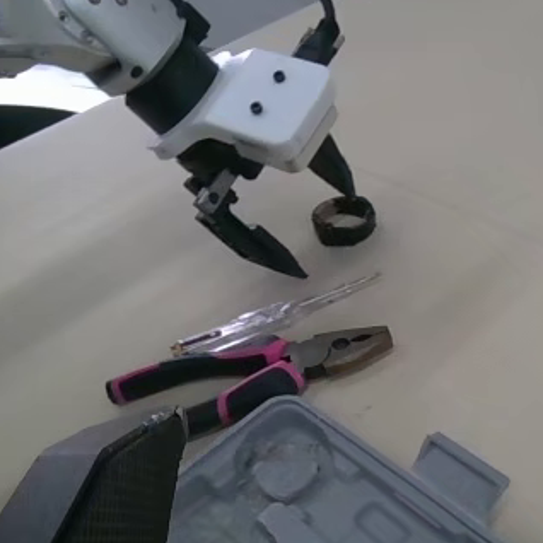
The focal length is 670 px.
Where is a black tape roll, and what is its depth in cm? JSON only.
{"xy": [342, 221], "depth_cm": 43.8}
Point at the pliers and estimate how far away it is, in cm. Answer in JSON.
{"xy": [279, 367], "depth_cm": 33.4}
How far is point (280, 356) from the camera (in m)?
0.345
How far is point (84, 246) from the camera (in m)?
0.468
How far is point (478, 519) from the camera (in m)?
0.255
